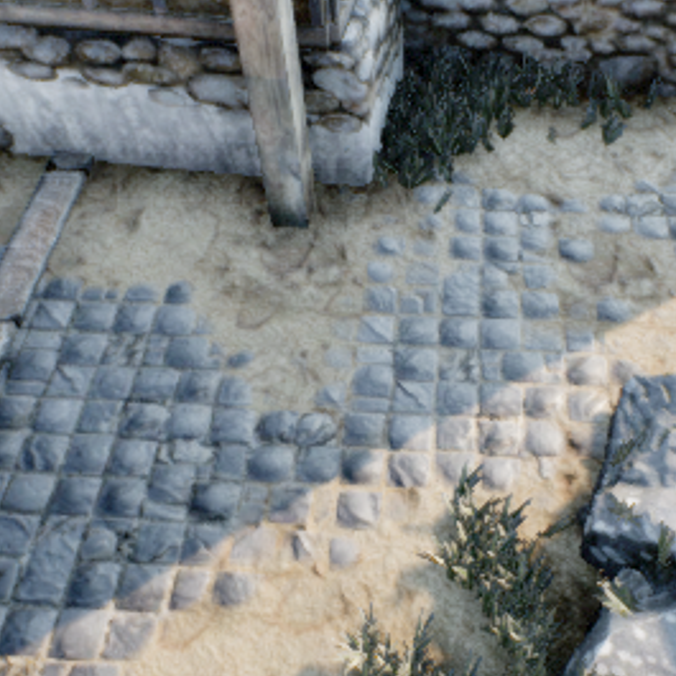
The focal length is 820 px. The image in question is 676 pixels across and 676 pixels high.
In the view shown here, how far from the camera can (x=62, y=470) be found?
4.52 meters

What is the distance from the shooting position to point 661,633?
129 inches

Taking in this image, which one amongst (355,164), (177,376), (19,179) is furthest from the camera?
(19,179)

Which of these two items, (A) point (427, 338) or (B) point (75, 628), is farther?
(A) point (427, 338)

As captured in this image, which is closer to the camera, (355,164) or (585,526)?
(585,526)

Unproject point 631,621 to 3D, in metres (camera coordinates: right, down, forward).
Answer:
(1.28, 1.23, 3.34)

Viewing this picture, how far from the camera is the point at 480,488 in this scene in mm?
4221

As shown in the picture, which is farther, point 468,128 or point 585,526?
point 468,128

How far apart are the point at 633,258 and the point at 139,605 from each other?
12.0 feet

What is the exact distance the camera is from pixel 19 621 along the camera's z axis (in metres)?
3.96

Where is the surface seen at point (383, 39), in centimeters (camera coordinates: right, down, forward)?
(34, -199, 574)

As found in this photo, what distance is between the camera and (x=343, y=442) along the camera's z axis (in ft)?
14.7

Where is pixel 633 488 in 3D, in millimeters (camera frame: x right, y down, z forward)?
(1475, 752, 3867)

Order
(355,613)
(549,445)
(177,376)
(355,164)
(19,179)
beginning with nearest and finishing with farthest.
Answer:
(355,613), (549,445), (177,376), (355,164), (19,179)

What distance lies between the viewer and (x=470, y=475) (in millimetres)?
4161

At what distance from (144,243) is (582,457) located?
3.20 meters

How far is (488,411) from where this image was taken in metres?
4.54

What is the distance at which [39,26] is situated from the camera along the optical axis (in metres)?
5.53

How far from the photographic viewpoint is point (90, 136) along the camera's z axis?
20.1 feet

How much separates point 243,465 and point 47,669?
53.4 inches

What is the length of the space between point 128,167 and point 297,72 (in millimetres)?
1776

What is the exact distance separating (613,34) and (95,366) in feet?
14.3

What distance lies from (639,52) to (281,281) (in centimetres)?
327
